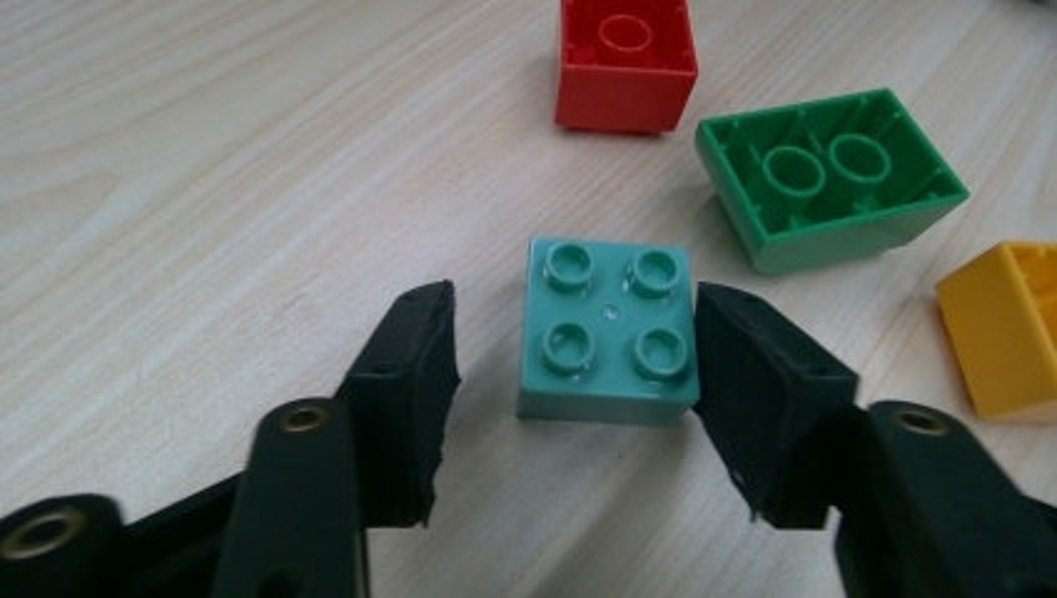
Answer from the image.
If we want the green brick at (828, 180) and the orange brick at (1005, 327) less likely to touch, which way should the orange brick at (1005, 327) be nudged sideways in the picture, right or left?
Right.
When adding a border on one side to centre the orange brick at (1005, 327), which side is left without a border, left or right?
Left.
Imagine a barrier running down the left edge of the frame. Which would be nearer to it sideways, the green brick at (828, 180) or the teal brick at (609, 335)?
The teal brick.
